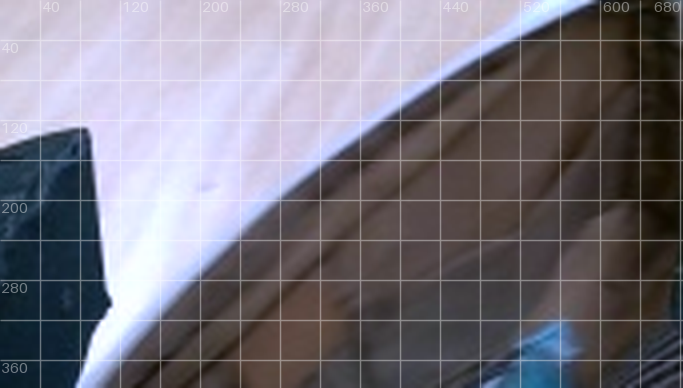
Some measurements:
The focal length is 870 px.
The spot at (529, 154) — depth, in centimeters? 21.5
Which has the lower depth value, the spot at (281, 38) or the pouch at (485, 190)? pouch at (485, 190)
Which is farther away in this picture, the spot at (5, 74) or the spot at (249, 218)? spot at (5, 74)
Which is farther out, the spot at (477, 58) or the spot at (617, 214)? spot at (617, 214)
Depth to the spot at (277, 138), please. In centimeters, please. 30.8
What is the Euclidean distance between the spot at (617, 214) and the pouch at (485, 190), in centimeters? 8.1
